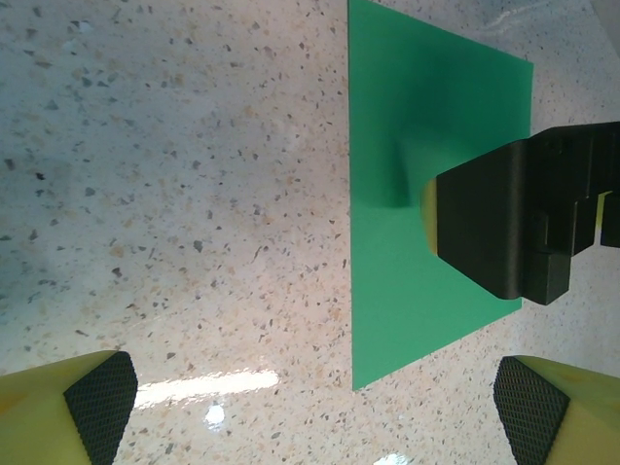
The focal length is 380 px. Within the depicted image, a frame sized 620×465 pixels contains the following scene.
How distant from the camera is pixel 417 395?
229 millimetres

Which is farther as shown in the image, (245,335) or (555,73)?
(555,73)

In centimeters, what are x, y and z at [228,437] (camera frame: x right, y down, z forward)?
(-3.3, 8.3, 15.2)

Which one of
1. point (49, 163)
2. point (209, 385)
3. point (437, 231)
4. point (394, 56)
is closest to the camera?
point (49, 163)

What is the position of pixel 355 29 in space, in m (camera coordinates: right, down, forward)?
(0.021, -0.093, 0.173)

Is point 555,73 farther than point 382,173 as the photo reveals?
Yes

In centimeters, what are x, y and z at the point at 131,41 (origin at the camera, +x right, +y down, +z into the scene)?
(-5.6, -6.0, 11.8)

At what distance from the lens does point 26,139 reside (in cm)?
10.4

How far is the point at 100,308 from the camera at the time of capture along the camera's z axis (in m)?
0.119

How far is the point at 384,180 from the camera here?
0.195 metres

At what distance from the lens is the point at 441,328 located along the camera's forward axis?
238 mm

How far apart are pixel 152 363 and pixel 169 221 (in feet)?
0.163

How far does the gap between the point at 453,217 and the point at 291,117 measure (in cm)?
8.0

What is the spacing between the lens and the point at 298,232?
6.46 inches

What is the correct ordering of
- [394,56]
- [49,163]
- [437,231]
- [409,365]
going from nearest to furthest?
[49,163] → [437,231] → [394,56] → [409,365]

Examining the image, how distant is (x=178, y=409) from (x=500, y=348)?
0.823ft

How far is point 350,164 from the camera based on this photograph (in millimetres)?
179

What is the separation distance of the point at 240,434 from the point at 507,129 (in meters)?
0.256

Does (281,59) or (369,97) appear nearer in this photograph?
(281,59)

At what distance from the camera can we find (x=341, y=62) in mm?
170

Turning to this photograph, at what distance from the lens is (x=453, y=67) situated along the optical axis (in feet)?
0.726

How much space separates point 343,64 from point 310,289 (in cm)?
10.3

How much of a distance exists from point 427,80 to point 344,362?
0.157 m
